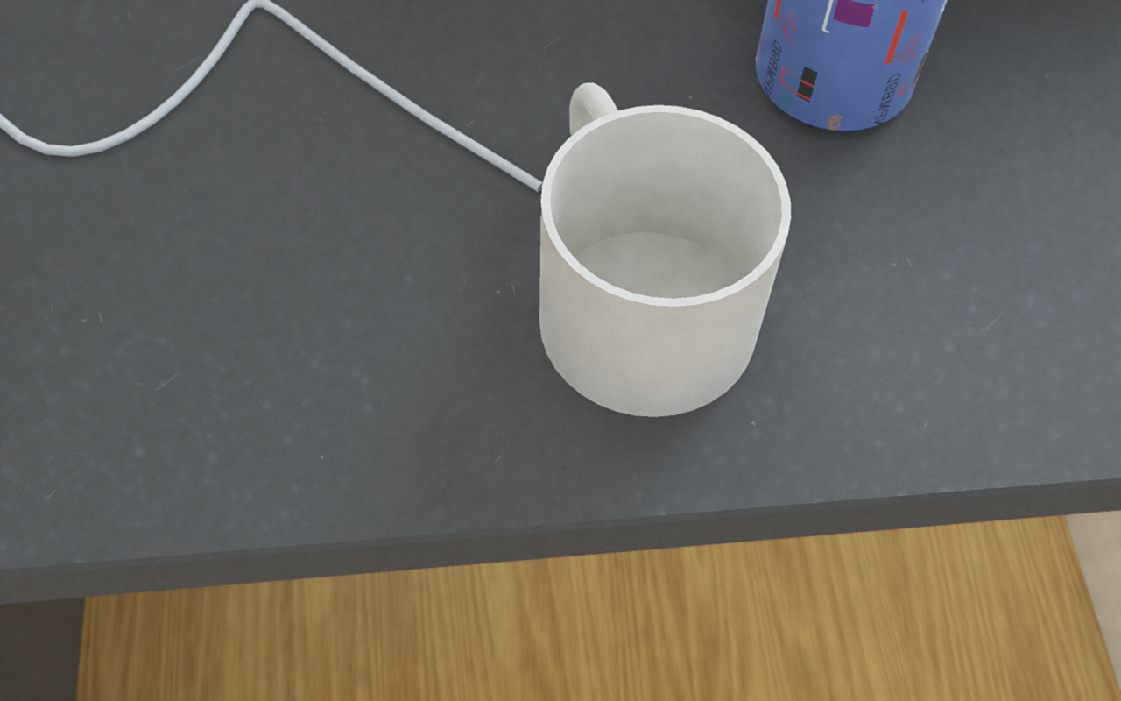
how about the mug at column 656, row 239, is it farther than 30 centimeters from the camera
Yes
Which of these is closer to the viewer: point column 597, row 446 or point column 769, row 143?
Point column 597, row 446
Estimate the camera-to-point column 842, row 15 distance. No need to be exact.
Roughly 51 centimeters
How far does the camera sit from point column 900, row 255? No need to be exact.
Roughly 54 centimeters
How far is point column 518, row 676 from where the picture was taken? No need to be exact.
Roughly 133 centimeters
